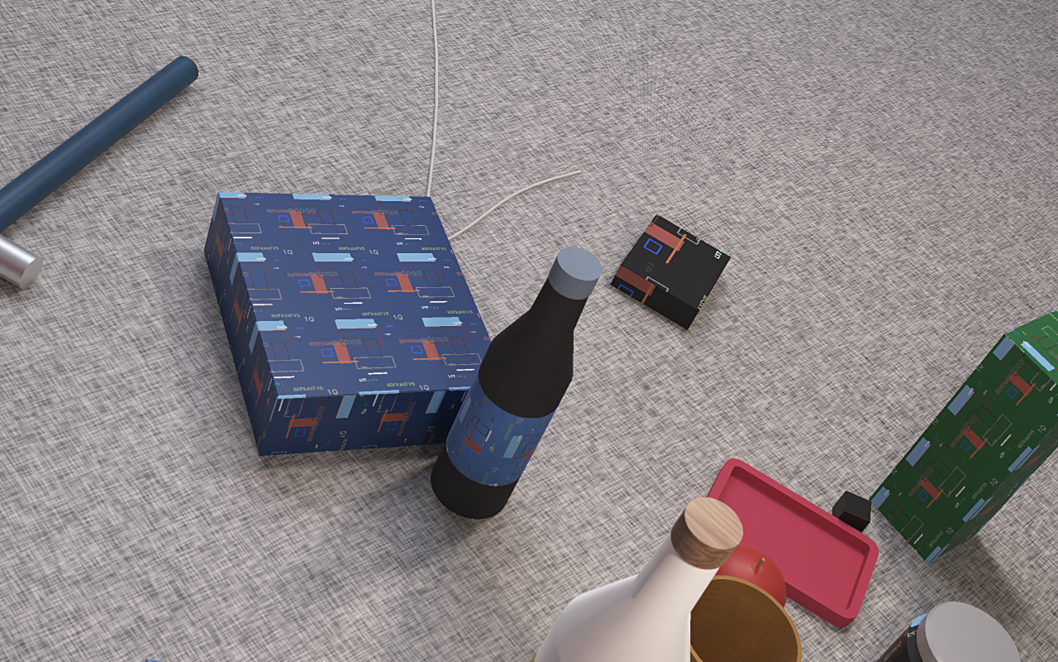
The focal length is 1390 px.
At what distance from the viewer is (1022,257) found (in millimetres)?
1509

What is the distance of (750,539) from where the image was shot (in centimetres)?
107.9

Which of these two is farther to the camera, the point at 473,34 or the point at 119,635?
the point at 473,34

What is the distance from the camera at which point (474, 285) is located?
1180 millimetres

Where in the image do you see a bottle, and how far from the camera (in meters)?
(515, 394), 0.915 meters

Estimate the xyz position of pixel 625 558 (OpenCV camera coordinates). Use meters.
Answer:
(0.071, 0.168, 1.028)

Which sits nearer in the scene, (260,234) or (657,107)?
(260,234)

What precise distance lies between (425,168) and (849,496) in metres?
0.474

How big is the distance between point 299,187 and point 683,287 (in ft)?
1.131

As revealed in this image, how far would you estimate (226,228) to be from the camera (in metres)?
1.041

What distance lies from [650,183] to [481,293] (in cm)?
27.6

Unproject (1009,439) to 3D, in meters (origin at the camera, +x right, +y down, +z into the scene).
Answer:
(0.360, 0.081, 1.043)

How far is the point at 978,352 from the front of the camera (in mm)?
1359

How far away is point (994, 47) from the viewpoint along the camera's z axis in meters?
1.854

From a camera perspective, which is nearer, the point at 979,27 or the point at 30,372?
the point at 30,372

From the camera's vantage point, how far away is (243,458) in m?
0.975

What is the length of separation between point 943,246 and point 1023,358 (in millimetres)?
473

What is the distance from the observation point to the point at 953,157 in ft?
5.283

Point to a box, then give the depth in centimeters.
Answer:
(343, 319), 101.0 centimeters
